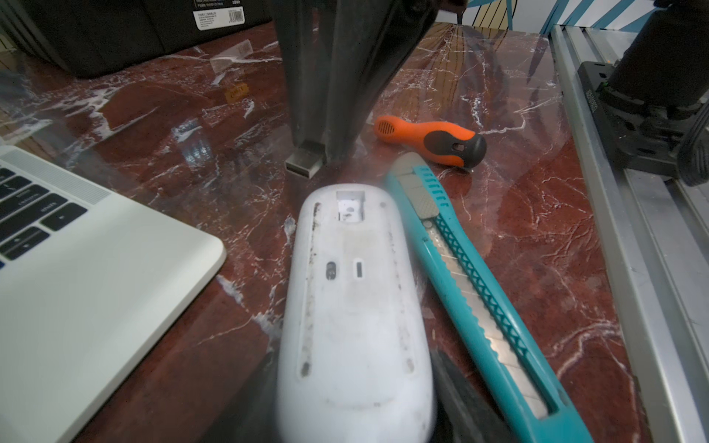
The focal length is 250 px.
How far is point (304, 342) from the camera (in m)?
0.082
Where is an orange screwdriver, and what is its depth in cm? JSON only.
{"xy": [449, 145], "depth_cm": 17.2}
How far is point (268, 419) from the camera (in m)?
0.070
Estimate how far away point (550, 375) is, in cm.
9.1
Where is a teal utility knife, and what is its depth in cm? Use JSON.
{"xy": [530, 395], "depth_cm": 9.0}
